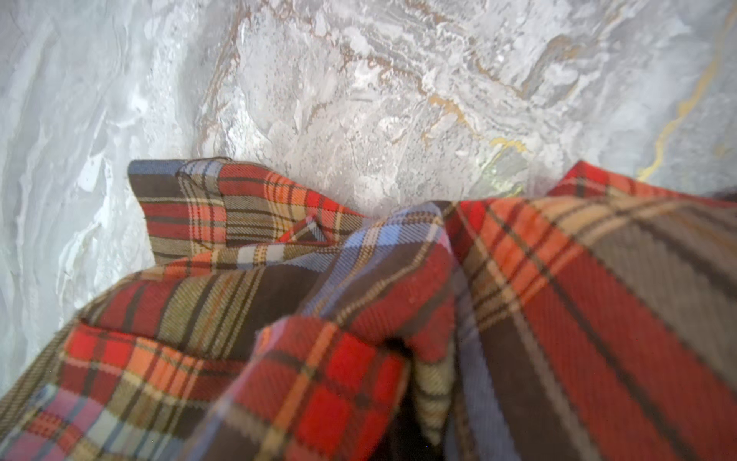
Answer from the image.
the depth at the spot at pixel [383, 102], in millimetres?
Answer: Estimated at 123 mm.
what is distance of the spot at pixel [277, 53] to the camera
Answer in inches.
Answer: About 6 in.
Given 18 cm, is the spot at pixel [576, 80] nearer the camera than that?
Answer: yes
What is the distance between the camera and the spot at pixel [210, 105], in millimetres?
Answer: The spot at pixel [210, 105] sits about 156 mm away.
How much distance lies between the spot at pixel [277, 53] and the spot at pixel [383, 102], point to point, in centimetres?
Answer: It comes to 7 cm.
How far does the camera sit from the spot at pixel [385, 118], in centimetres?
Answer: The spot at pixel [385, 118] sits about 12 cm away.
